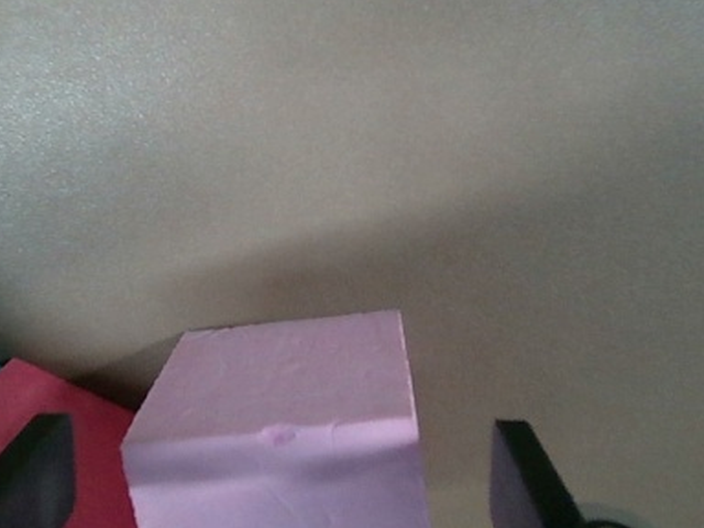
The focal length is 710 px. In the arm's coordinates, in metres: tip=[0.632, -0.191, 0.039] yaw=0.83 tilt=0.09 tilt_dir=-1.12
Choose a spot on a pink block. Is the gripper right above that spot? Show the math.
Pink block: at (272, 446)
Going straight down, the gripper lands at: (283, 456)
Error right in the picture ≈ 0.000 m
Error up in the picture ≈ 0.011 m
Picture right, in the arm's axes = (cos(yaw), sin(yaw)) = (cos(0.83), sin(0.83)) = (0.675, 0.738)
Picture up, in the arm's axes = (-sin(yaw), cos(yaw)) = (-0.738, 0.675)
Move = error right * picture right + error up * picture up = 0.000 * (0.675, 0.738) + 0.011 * (-0.738, 0.675) = (-0.008, 0.007) m
Goal = tip + move = (0.632, -0.191) + (-0.008, 0.007) = (0.624, -0.184) m
Length of the move = sqrt((-0.008)^2 + 0.007^2) = 0.011 m
Lined up (within 0.02 m)? 0.011 < 0.02, so yes
